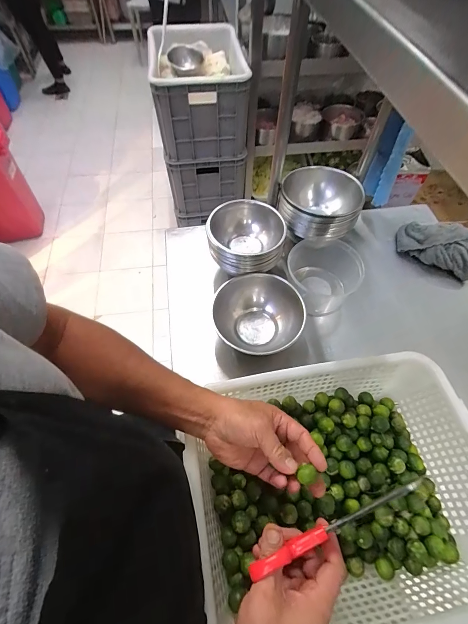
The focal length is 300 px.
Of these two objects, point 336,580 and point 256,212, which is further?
point 256,212

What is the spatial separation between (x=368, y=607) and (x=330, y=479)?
0.452 ft

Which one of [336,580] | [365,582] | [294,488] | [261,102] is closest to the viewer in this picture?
[336,580]

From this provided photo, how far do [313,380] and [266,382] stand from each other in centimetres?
8.0

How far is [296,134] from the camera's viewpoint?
56.63 inches

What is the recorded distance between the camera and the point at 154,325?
167.6 cm

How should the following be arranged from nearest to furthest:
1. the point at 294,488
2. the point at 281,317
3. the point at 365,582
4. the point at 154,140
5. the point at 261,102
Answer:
the point at 294,488 < the point at 365,582 < the point at 281,317 < the point at 261,102 < the point at 154,140

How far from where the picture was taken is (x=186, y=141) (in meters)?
1.271

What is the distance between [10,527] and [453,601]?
460 millimetres

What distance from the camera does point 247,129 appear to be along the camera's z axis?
48.69 inches

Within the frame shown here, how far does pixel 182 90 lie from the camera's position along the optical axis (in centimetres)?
109.4

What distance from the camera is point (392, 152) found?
0.603 m

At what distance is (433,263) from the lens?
0.709 metres

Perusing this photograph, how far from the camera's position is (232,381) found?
44.6cm

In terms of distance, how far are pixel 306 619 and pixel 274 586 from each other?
35mm

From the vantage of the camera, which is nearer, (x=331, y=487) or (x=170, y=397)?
(x=170, y=397)

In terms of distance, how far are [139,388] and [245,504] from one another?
224mm

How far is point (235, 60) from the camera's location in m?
1.250

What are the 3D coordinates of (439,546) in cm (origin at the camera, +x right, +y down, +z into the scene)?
(26.5, 30.3, 39.4)

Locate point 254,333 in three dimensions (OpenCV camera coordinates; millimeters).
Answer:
(42, 44, 610)

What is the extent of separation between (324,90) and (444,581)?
172.4 centimetres

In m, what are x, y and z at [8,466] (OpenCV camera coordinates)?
(-0.128, 0.088, 0.173)

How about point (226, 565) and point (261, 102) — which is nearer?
point (226, 565)
